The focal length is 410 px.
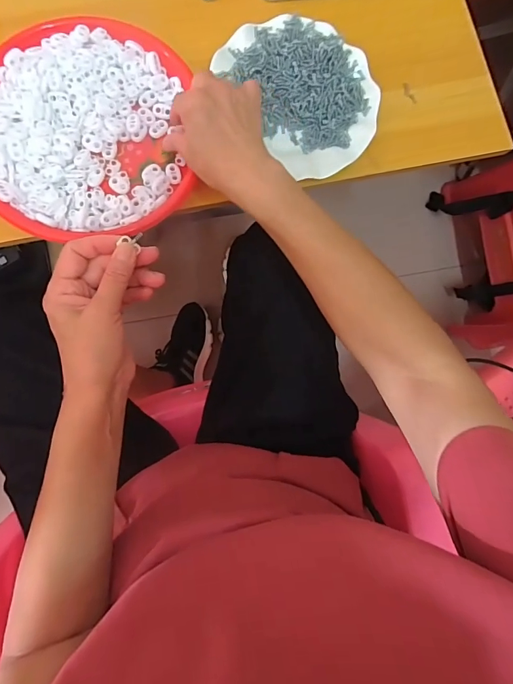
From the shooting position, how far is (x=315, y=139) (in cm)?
43.1

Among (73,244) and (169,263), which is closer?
(73,244)

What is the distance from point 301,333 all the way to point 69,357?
289 mm

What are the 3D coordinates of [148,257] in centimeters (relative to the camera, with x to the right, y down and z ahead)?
(-8.8, -7.0, 31.6)

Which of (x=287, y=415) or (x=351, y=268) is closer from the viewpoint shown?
(x=351, y=268)

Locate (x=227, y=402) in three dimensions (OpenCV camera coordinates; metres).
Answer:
(-0.039, 0.072, 0.525)

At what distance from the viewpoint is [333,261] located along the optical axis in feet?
1.118

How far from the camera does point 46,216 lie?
1.211ft

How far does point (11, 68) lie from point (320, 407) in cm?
49.3

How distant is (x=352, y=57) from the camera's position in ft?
1.399

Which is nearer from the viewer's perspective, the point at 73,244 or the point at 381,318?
the point at 73,244

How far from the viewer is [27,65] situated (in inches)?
14.06

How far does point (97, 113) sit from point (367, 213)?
0.733 metres

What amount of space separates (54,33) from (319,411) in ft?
1.649

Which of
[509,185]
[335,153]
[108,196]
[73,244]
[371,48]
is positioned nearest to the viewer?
[73,244]

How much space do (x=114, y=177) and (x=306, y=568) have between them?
37.4cm

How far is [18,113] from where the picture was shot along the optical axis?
360mm

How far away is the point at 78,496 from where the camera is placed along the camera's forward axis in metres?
0.319

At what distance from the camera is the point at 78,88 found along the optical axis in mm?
375

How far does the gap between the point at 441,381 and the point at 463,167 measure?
86.7cm

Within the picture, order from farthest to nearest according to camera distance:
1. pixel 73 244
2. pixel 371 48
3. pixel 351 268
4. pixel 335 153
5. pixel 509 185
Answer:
pixel 509 185 → pixel 371 48 → pixel 335 153 → pixel 351 268 → pixel 73 244

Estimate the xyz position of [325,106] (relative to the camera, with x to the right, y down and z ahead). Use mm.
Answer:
(74, -257, 424)

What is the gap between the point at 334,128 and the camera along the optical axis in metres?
0.430
